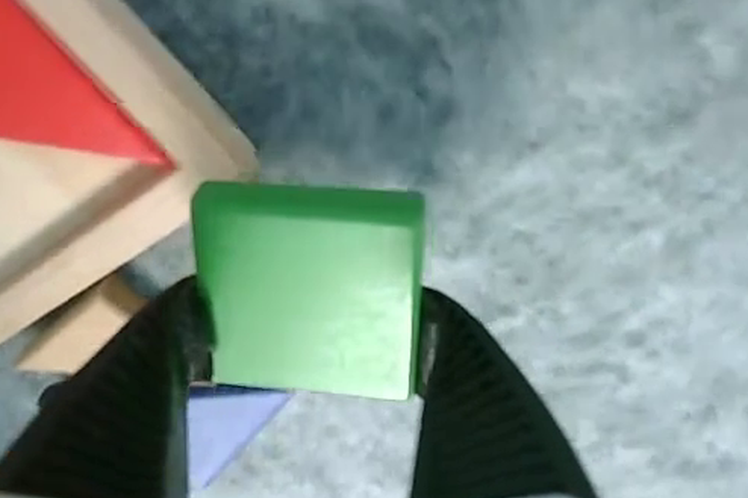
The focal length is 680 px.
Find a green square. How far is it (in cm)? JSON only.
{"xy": [308, 273], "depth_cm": 10.6}
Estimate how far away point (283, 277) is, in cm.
10.7
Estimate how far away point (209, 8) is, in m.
0.119
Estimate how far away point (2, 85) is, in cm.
11.9
